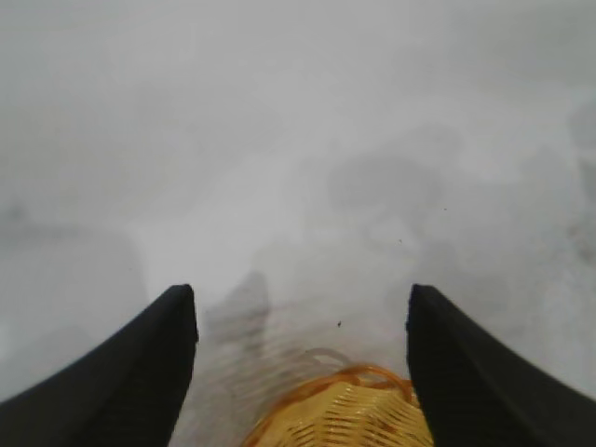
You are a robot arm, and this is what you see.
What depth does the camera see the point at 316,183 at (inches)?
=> About 10.9 inches.
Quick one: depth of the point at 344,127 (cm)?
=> It's roughly 29.0 centimeters from the lens.
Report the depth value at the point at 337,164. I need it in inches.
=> I'd estimate 11.2 inches.
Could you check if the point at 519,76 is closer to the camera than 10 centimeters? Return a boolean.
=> false
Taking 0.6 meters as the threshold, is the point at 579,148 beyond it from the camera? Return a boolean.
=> false
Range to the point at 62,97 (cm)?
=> Close to 24.2 centimeters.
